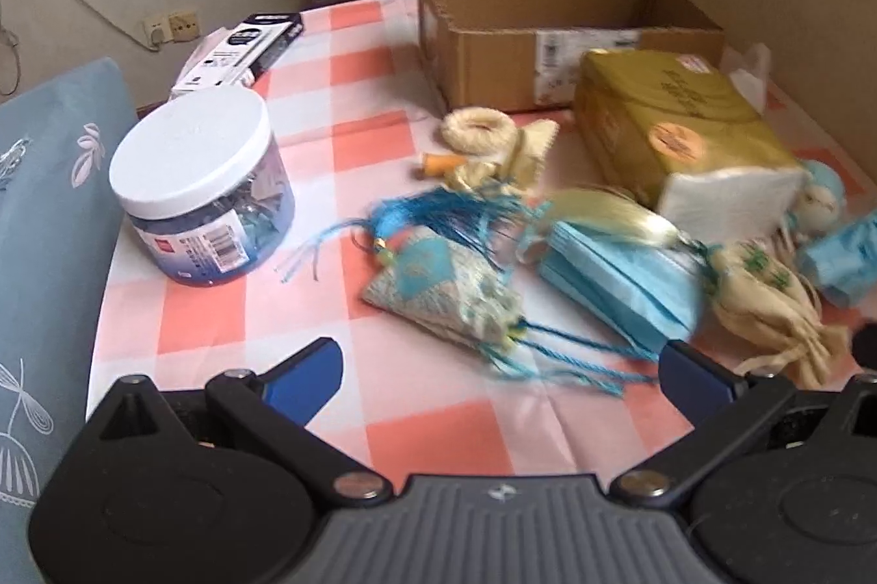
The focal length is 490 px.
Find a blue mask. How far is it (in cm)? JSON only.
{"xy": [645, 291], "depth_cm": 21.4}
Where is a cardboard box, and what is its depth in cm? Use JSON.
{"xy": [505, 39], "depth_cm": 29.7}
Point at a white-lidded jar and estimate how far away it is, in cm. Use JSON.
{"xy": [198, 177], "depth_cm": 19.6}
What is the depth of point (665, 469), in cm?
6.4
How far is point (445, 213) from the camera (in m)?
0.260
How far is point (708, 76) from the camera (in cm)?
29.0
